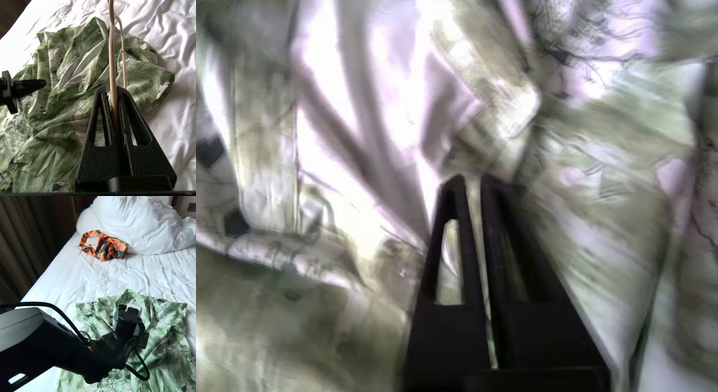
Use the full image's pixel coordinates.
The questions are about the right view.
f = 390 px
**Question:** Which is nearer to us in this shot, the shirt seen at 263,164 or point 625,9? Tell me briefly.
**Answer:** The closer one is the shirt seen at 263,164.

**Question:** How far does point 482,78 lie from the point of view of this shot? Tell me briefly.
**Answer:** 22.5 centimeters, roughly.

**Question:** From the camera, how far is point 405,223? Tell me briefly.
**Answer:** Maybe 20.9 centimeters.

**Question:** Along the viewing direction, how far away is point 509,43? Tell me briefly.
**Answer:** Estimated at 23.0 centimeters.

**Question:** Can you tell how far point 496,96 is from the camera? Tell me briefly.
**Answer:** Around 22.5 centimeters.

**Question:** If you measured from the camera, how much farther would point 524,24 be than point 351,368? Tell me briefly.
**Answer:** That's about 6.7 centimeters.

